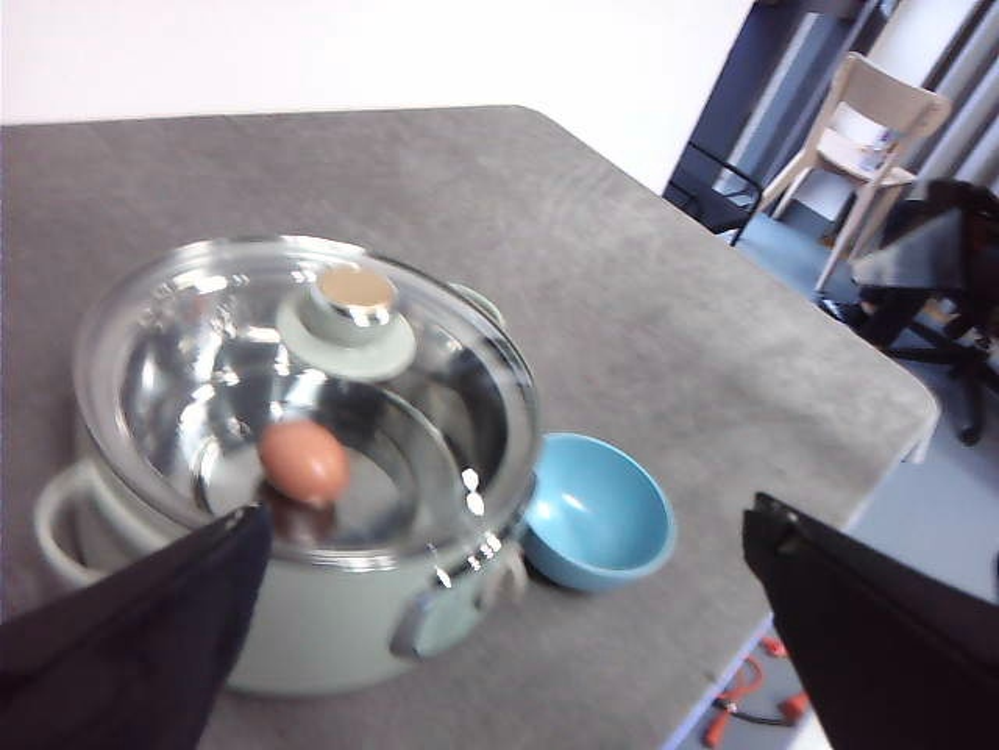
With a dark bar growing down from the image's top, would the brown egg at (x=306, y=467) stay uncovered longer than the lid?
yes
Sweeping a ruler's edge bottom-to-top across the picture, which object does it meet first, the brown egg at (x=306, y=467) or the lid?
the brown egg
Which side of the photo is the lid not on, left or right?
right
